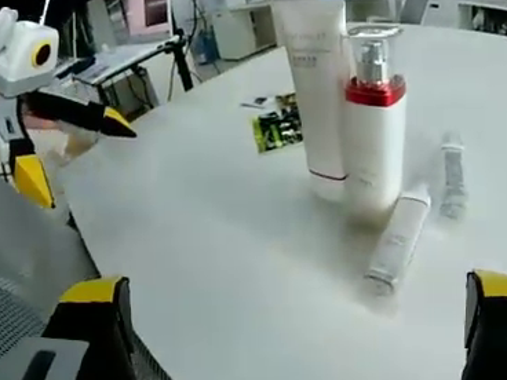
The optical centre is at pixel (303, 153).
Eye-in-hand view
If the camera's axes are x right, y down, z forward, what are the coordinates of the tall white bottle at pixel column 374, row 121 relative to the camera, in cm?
(5.3, -2.0, 19.6)
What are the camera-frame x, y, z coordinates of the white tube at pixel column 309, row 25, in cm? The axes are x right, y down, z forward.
(0.9, -9.5, 20.6)
